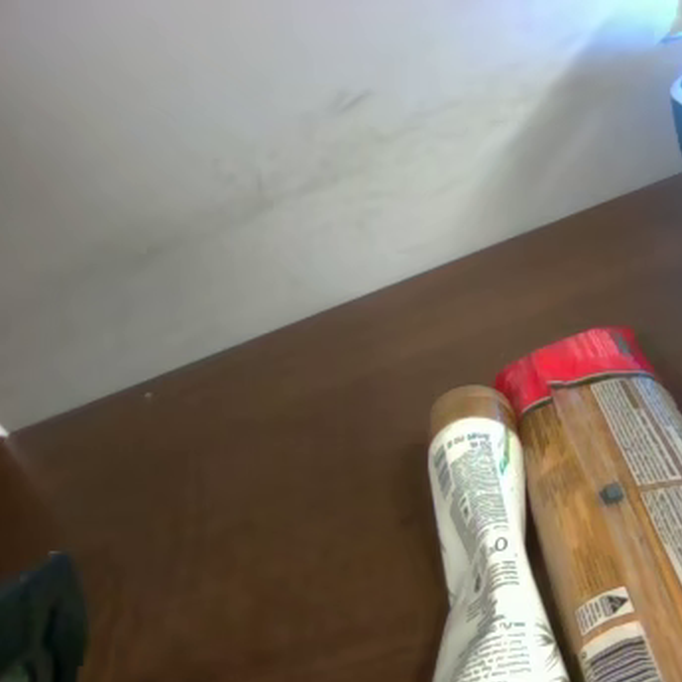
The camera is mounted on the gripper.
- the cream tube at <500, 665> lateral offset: Right by 3 cm.
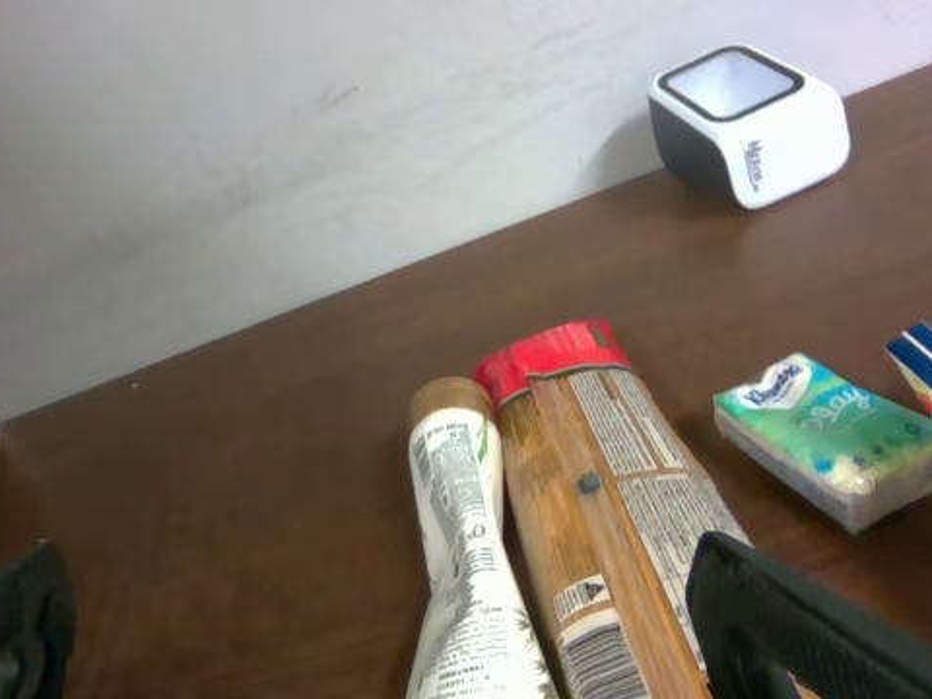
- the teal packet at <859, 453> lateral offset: Right by 18 cm.
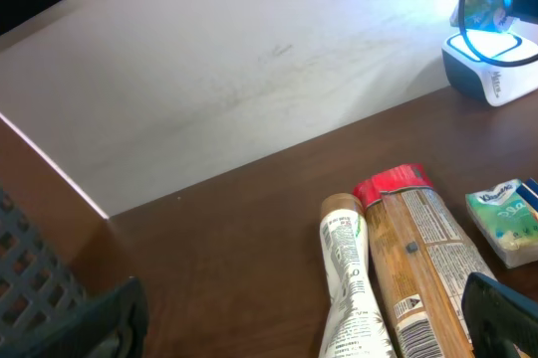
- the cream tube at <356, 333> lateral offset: Right by 3 cm.
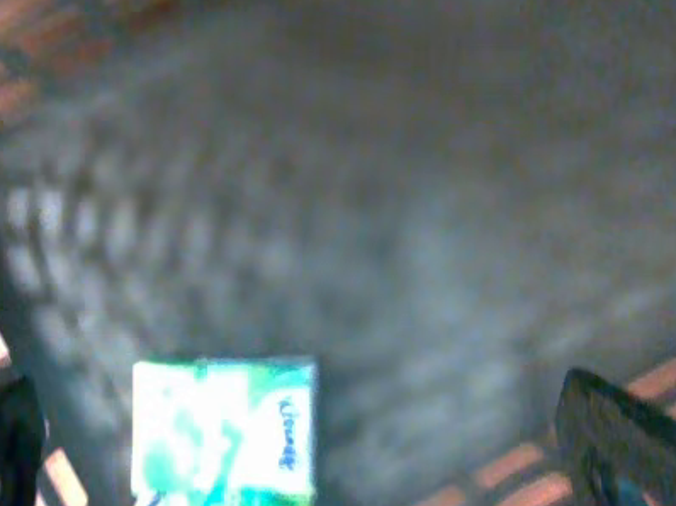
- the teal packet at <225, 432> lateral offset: Left by 3 cm.
